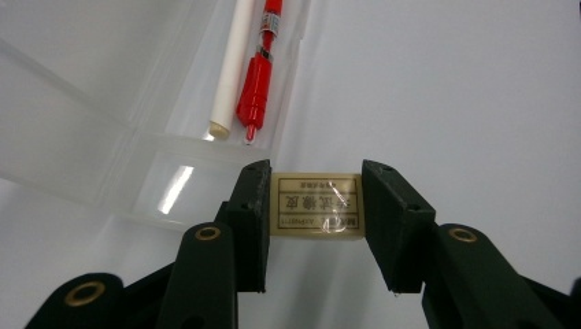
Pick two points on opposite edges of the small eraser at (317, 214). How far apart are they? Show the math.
Real size ≈ 2.1 cm
Endpoints: (317, 173), (317, 237)
Apparent size = 237 - 173 = 64 px
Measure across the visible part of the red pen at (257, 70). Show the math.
Real size ≈ 1.4 cm
Endpoints: (248, 68), (270, 73)
Apparent size = √((270 - 248)² + (73 - 68)²) = 23 px
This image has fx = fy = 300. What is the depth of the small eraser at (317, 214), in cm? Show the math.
Distance = focal length × real size / apparent size = 300 × 2.1 / 64 = 9.8 cm
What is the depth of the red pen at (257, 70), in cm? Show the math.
Distance = focal length × real size / apparent size = 300 × 1.4 / 23 = 18.3 cm
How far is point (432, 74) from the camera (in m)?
0.19
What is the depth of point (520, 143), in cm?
16.5
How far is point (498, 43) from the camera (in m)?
0.20
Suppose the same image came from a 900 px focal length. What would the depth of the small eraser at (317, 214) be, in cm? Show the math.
Distance = focal length × real size / apparent size = 900 × 2.1 / 64 = 29.5 cm
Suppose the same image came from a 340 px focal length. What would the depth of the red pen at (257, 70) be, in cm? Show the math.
Distance = focal length × real size / apparent size = 340 × 1.4 / 23 = 20.7 cm
